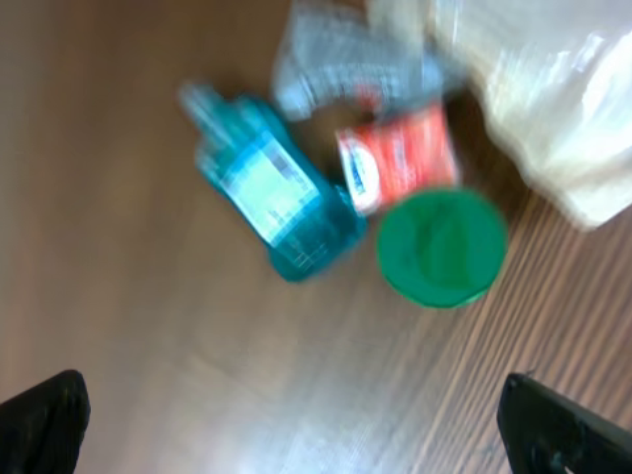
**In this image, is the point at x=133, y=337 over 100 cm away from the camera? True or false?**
false

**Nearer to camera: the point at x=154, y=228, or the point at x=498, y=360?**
point at x=498, y=360

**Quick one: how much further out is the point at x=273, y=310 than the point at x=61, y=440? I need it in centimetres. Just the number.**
26.9

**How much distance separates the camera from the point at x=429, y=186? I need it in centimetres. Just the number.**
26.3

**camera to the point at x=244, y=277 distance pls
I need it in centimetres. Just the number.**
35.8

